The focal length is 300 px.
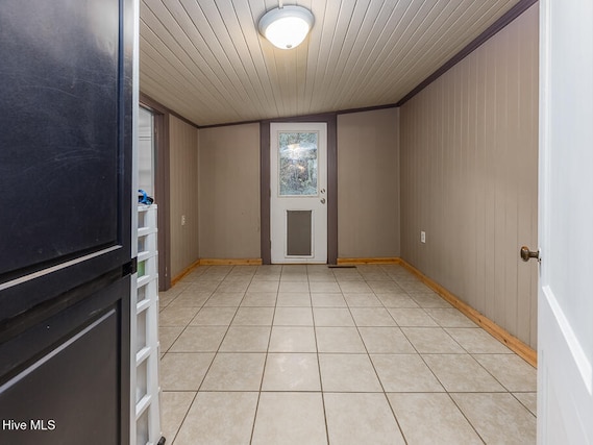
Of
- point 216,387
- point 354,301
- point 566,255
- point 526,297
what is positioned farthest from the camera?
point 354,301

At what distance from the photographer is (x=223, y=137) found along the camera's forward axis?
4.33 m

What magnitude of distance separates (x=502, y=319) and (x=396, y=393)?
3.59ft

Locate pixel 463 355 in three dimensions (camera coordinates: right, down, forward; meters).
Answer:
(1.06, 0.85, 1.92)

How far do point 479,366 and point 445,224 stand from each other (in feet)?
4.84

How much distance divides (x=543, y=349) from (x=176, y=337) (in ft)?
6.83

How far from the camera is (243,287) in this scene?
3.33 metres

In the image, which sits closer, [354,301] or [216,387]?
[216,387]

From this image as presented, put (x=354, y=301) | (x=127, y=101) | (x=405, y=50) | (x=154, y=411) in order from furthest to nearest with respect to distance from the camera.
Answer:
(x=354, y=301) > (x=405, y=50) > (x=154, y=411) > (x=127, y=101)

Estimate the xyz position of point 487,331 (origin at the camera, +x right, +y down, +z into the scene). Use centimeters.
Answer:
(140, 81, 223)

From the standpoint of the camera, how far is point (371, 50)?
2383 millimetres

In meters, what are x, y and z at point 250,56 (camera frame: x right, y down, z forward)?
(-0.36, -1.31, 2.36)

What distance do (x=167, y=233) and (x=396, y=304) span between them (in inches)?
97.7

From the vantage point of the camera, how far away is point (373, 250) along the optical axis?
4320 millimetres

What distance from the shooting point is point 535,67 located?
1772 millimetres

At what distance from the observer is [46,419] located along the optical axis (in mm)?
572

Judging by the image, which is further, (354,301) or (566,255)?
(354,301)

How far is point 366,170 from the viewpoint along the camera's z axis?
4275 millimetres

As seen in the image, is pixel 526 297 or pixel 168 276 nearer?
pixel 526 297

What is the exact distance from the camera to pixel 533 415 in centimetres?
140

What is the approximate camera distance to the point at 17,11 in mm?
473

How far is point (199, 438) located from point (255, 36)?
2335 mm

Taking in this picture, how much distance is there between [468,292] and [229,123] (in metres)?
3.59
